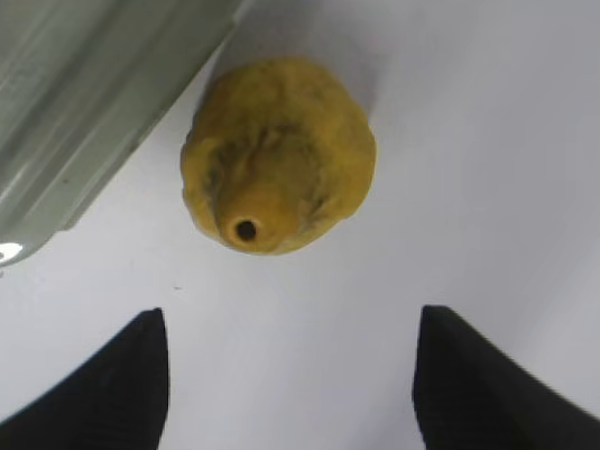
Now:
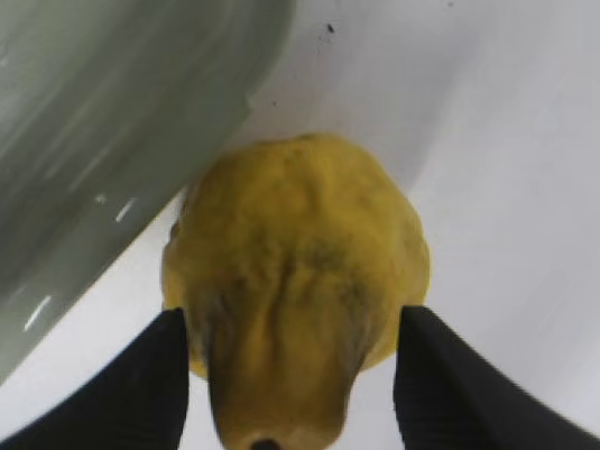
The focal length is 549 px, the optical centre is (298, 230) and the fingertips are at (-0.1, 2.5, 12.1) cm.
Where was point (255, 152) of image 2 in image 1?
[242, 68]
